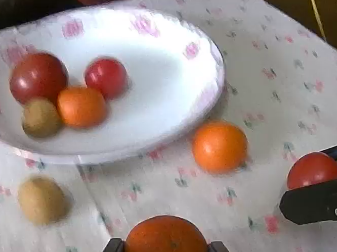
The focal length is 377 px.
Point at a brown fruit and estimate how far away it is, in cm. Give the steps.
Position in the image: (41, 199)
Edge pixels: (26, 179), (58, 222)
Size in the image = sqrt((58 - 26)^2 + (222 - 179)^2) = 54 px
Real size ≈ 3.0 cm
Distance = focal length * real size / size in the image = 377 * 3.0 / 54 = 20.9 cm
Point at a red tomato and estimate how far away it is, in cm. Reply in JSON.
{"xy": [313, 169], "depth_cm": 17.7}
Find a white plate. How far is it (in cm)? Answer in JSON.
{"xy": [162, 47], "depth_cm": 30.7}
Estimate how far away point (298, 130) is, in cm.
26.4
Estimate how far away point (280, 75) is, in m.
0.31
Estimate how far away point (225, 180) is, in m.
0.23
